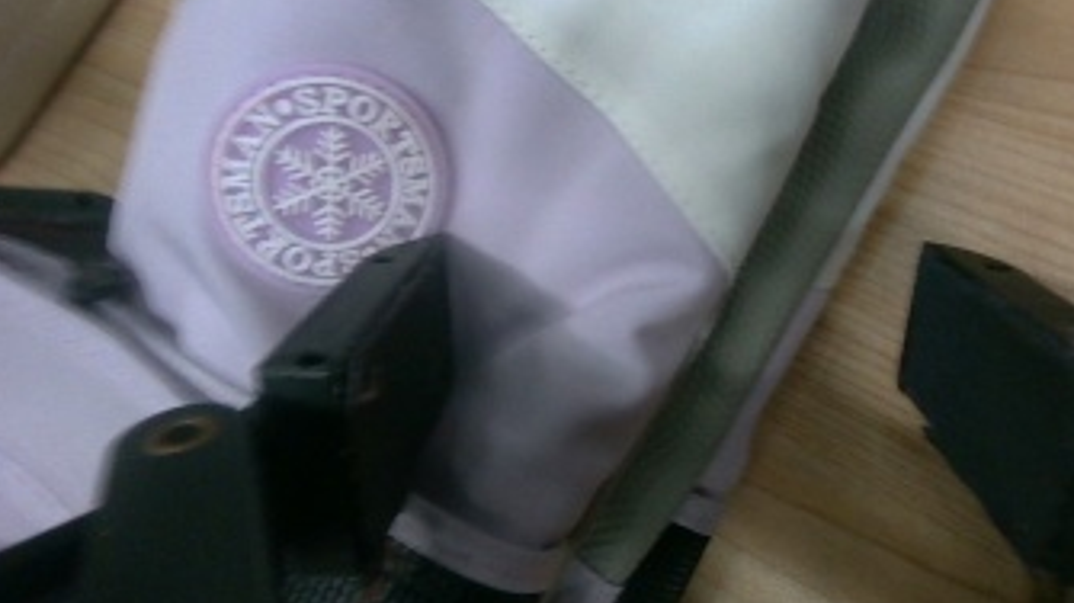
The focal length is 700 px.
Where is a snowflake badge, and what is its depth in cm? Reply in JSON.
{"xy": [328, 181], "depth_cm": 9.4}
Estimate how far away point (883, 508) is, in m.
0.113
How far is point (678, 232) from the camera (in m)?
0.088
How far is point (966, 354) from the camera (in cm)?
8.2
